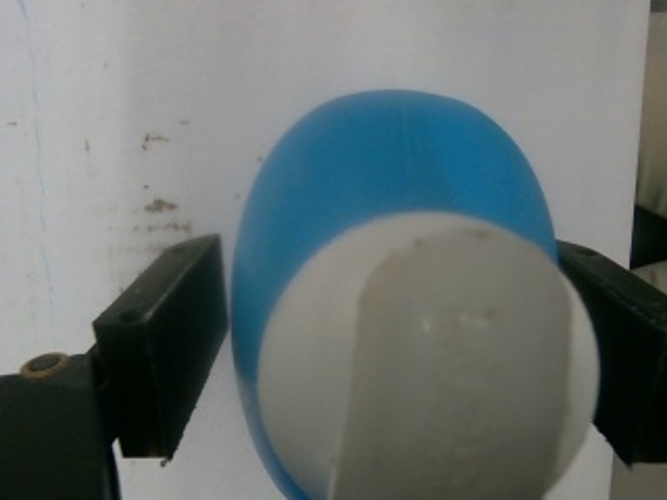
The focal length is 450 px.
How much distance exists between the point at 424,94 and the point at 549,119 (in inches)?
2.49

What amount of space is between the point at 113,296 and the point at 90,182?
0.195 ft

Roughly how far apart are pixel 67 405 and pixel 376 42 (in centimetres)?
20.2

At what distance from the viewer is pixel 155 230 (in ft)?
0.744

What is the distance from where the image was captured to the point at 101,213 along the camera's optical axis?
0.742 feet

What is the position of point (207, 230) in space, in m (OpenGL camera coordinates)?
(-0.064, 0.010, -0.226)

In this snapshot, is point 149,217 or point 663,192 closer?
point 149,217

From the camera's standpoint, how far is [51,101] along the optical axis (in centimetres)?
22.0

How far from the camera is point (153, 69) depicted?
0.712 feet

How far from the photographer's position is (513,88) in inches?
8.53

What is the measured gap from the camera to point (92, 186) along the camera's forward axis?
0.737ft

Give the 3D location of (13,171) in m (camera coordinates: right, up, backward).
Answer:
(-0.162, 0.040, -0.224)

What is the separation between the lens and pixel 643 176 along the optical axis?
370 mm

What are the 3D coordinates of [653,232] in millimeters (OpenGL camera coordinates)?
(313, 17, -441)

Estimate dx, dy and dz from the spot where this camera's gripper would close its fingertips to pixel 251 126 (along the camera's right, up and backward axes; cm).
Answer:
(-5.0, 6.7, -10.7)

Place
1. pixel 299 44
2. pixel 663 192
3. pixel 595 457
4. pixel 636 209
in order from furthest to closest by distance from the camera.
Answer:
pixel 636 209, pixel 663 192, pixel 595 457, pixel 299 44

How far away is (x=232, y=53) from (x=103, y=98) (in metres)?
0.068

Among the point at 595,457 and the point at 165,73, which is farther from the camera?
the point at 595,457

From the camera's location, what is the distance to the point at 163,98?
21.9 centimetres

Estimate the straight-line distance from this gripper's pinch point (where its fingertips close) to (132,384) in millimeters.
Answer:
60

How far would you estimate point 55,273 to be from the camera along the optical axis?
0.756 ft

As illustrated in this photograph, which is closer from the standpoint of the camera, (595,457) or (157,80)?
(157,80)

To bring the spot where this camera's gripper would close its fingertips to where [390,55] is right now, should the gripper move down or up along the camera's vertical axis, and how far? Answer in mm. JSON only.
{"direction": "up", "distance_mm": 100}

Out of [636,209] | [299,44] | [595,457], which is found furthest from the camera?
[636,209]

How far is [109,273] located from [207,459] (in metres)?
0.112

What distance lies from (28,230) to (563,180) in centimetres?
27.1

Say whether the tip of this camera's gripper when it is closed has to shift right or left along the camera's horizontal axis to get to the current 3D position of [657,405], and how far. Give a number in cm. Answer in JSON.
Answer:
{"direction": "right", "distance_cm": 4.6}
